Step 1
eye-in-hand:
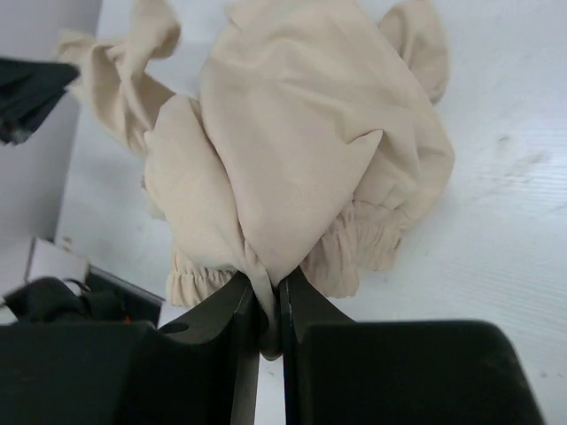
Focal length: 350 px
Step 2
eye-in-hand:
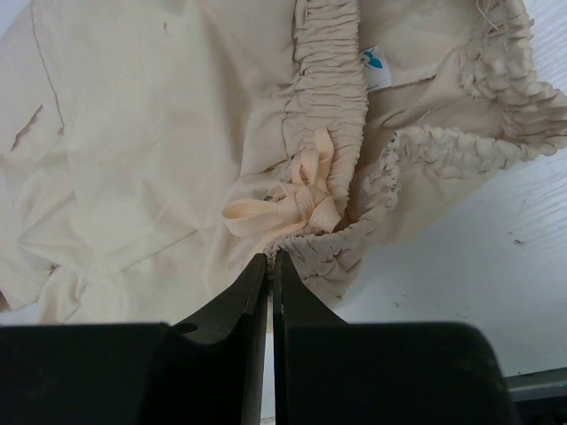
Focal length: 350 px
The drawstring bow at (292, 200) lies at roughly 19.3 cm from the camera.
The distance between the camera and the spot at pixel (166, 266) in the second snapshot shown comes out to 31.5 cm.
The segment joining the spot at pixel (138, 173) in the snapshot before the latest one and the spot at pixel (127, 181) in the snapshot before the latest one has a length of 3.3 cm.
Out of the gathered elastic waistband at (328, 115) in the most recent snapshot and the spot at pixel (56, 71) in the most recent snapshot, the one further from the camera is the spot at pixel (56, 71) in the most recent snapshot.
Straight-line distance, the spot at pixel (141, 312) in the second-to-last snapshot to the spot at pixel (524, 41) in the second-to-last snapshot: 59.2 cm.
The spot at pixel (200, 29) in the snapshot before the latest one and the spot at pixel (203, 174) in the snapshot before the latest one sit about 49.5 cm from each other.
